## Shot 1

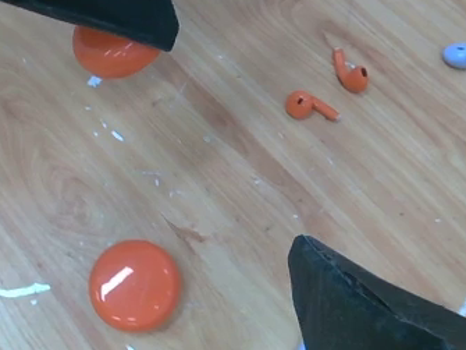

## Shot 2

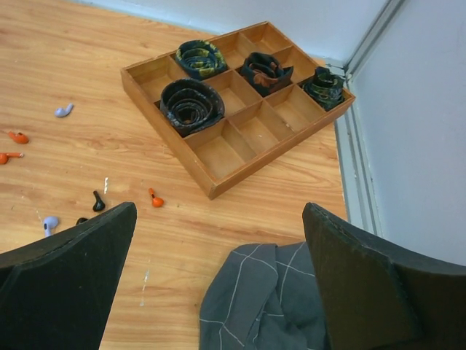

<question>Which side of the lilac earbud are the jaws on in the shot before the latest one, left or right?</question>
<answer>Left.</answer>
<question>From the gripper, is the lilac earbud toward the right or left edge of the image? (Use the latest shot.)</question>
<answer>Left.</answer>
